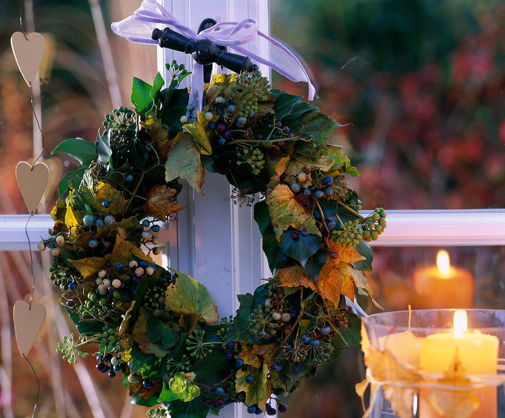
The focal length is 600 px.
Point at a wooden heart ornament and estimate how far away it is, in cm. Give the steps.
Pixel: (28, 324)
Edge pixels: (23, 355), (32, 303)
Apparent size = √((32 - 23)² + (355 - 303)²) = 53 px
Physical size ≈ 5.3 cm
Depth = focal length × physical size / apparent size = 600 × 5.3 / 53 = 60.0 cm
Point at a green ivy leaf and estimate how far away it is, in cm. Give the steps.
Pixel: (191, 300)
Edge pixels: (170, 268), (215, 323)
Apparent size = √((215 - 170)² + (323 - 268)²) = 71 px
Physical size ≈ 6.8 cm
Depth = focal length × physical size / apparent size = 600 × 6.8 / 71 = 57.5 cm
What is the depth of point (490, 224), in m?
0.665
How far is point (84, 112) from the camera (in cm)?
69.2
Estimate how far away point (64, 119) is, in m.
0.695
